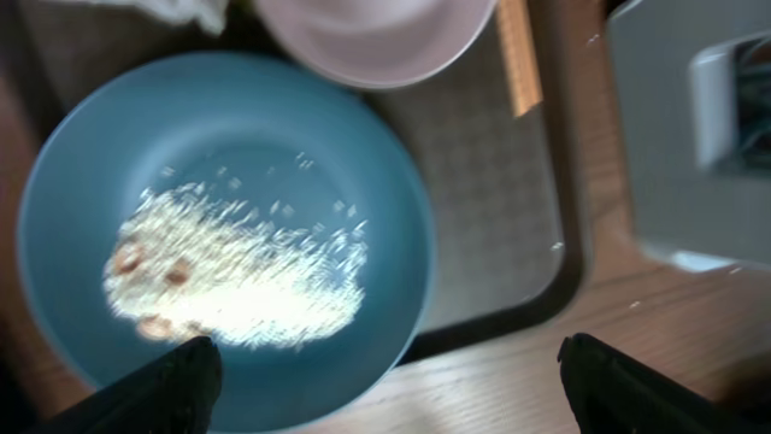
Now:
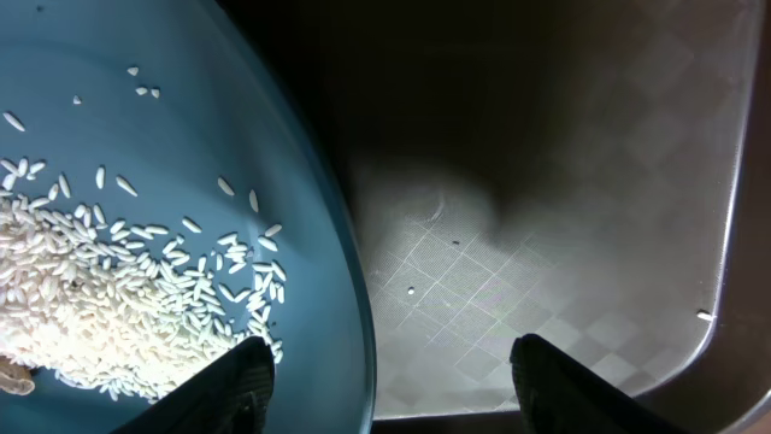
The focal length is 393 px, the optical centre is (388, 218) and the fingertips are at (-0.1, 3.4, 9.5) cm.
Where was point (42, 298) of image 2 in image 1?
[233, 277]
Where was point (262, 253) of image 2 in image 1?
[356, 236]
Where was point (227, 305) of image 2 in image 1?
[332, 272]
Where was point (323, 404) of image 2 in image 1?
[385, 330]
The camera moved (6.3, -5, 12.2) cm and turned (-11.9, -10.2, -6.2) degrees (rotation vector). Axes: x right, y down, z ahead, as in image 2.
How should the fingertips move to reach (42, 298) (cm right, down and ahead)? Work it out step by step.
Match in image 1: (233, 277)
Lens distortion: small
With the camera's turn undone = (233, 277) rotated by (11.9, 10.2, 6.2) degrees = (309, 182)
Disparity in x = 309 - 42 = 267 px
Pixels from centre = 309 - 388 = -79 px
Depth = (focal length * move right - pixels from centre * move ahead) / disparity = (393 * 6.3 - (-79) * 12.2) / 267 = (2475.9 - (-963.8)) / 267 = 3439.7 / 267 = 12.9 cm
Right of the camera: about -11.5 cm
Down from the camera: about 2.7 cm
From the fingertips = (right, down, depth) - fingertips = (-11.5, 2.7, 12.9) - (-0.1, 3.4, 9.5) = (-11.4, -0.7, 3.4) cm
Between the fingers? no
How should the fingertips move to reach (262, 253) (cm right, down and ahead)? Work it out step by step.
Match in image 1: (356, 236)
Lens distortion: small
With the camera's turn undone = (356, 236) rotated by (11.9, 10.2, 6.2) degrees = (429, 154)
Disparity in x = 429 - 262 = 167 px
Pixels from centre = 429 - 388 = 41 px
Depth = (focal length * move right - pixels from centre * move ahead) / disparity = (393 * 6.3 - 41 * 12.2) / 167 = (2475.9 - 500.2) / 167 = 1975.7 / 167 = 11.8 cm
Right of the camera = (x - centre x) * depth / focal length = (262 - 388) * 11.8 / 393 = -3.8 cm
Down from the camera = (y - centre y) * depth / focal length = (253 - 218) * 11.8 / 393 = 1.1 cm
From the fingertips = (right, down, depth) - fingertips = (-3.8, 1.1, 11.8) - (-0.1, 3.4, 9.5) = (-3.7, -2.3, 2.3) cm
Between the fingers? no
